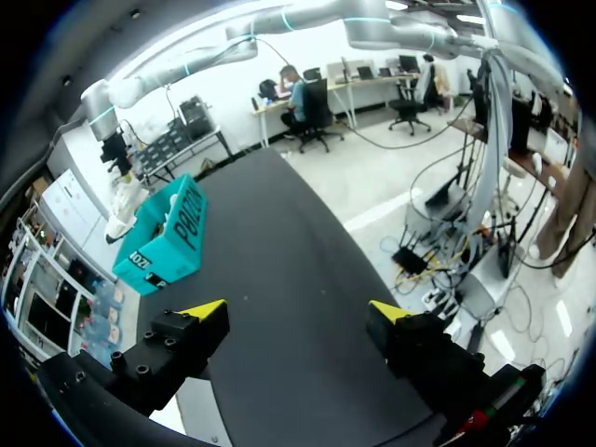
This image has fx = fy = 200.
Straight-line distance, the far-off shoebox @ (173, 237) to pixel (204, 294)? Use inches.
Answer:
7 in
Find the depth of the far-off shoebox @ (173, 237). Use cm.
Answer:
44 cm
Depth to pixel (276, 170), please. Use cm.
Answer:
77 cm
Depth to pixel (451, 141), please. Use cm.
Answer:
191 cm
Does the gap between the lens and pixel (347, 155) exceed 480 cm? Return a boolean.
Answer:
false
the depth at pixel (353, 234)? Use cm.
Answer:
134 cm
